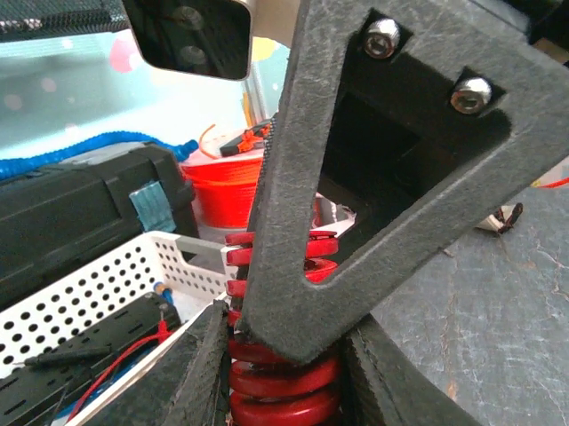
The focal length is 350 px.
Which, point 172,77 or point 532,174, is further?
point 172,77

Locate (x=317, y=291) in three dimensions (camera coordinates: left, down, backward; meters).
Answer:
(-0.006, 0.015, -0.069)

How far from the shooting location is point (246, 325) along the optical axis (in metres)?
0.07

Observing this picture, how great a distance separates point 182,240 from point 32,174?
0.26 m

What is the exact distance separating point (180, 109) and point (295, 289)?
0.77m

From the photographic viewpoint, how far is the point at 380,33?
0.07 meters

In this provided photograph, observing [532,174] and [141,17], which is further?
[141,17]

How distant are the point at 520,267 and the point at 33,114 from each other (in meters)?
0.72

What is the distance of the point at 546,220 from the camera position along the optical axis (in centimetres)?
45.9

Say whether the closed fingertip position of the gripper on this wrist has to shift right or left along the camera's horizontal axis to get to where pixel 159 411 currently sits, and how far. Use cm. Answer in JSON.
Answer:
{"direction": "left", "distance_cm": 1.9}

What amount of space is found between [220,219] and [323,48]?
55.3cm

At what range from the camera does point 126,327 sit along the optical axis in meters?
0.38

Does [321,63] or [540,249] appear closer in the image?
[321,63]

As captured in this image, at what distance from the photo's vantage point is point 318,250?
87mm

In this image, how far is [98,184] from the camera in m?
0.42

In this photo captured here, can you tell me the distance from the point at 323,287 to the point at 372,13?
56mm

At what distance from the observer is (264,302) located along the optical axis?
0.224ft

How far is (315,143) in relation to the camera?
6.8 cm

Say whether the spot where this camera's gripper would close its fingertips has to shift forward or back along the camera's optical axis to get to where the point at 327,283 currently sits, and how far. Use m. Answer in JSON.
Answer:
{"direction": "back", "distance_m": 0.026}

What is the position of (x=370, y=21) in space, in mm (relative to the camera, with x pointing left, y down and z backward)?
(-16, -40, -70)

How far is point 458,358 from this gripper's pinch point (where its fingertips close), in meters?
0.26

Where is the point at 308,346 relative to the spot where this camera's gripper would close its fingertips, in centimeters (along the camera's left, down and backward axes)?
(-0.3, -0.7, 2.6)

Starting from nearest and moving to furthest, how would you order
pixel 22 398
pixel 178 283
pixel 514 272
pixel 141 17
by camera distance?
1. pixel 141 17
2. pixel 22 398
3. pixel 514 272
4. pixel 178 283

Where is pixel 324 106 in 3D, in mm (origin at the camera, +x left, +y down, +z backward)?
(-7, -22, -68)

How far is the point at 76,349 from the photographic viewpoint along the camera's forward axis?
0.36 meters

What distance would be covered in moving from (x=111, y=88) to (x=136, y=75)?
0.06 metres

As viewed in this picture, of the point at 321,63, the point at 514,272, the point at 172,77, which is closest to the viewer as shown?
the point at 321,63
